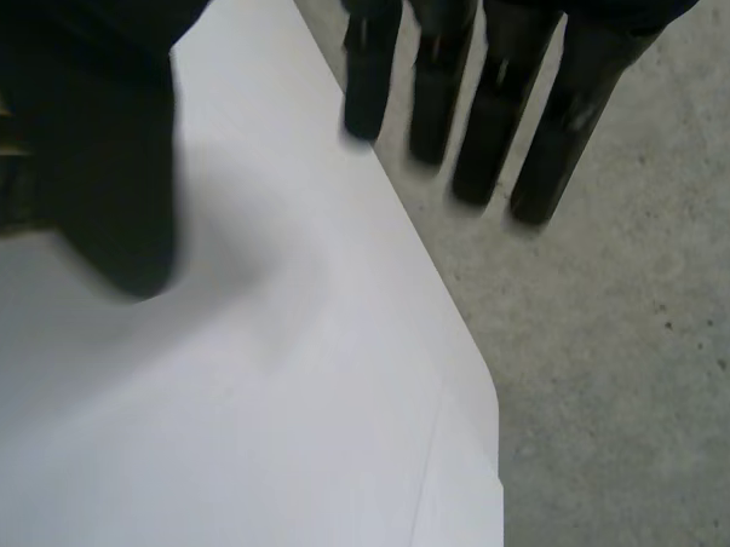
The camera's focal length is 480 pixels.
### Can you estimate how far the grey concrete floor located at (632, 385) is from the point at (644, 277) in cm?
13.9

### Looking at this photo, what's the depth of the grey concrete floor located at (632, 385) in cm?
57.7

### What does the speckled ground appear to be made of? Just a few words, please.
Grey concrete, it seems

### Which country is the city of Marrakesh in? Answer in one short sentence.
Marrakesh is in Morocco.

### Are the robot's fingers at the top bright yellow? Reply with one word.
Black

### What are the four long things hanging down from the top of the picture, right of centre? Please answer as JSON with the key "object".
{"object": "robot gripper fingers"}

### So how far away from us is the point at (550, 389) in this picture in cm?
60.7

